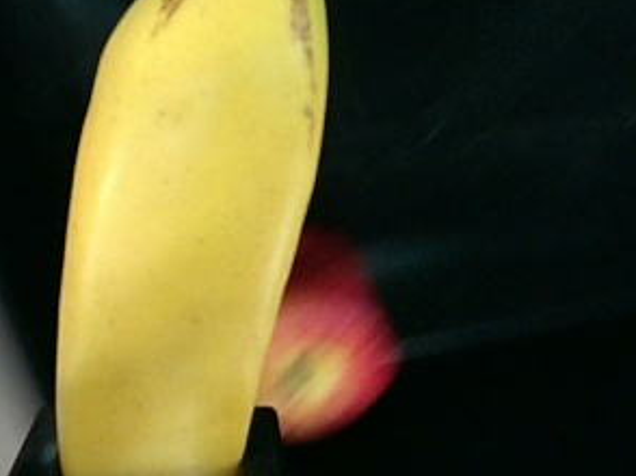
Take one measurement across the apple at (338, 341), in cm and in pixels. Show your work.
Actual size ≈ 6.7 cm
Endpoints: (309, 440), (361, 266)
Size in the image = sqrt((361 - 309)^2 + (440 - 266)^2) = 182 px
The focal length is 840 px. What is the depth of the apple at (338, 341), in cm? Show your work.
Depth = focal length * actual size / size in the image = 840 * 6.7 / 182 = 30.9 cm
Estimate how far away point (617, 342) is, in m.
0.362
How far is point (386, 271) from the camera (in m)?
0.363
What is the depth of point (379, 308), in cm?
37.2
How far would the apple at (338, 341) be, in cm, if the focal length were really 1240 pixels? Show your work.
Depth = focal length * actual size / size in the image = 1240 * 6.7 / 182 = 45.6 cm
